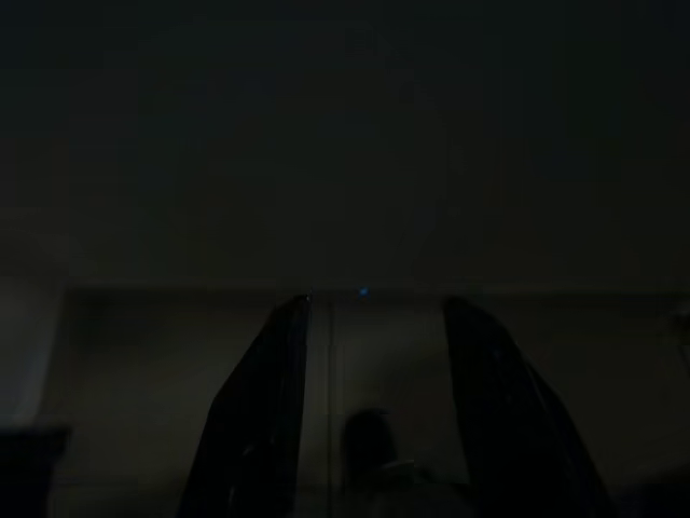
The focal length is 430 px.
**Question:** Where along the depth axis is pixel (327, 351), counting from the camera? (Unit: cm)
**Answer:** 67.8 centimeters.

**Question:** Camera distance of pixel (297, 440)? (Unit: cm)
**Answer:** 8.1 centimeters.

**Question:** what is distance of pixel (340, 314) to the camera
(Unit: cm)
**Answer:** 70.1 centimeters.

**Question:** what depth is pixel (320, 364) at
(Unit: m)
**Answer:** 0.670 meters.

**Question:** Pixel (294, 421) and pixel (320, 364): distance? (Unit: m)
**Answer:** 0.605 meters.

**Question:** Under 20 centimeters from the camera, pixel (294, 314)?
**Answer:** Yes.

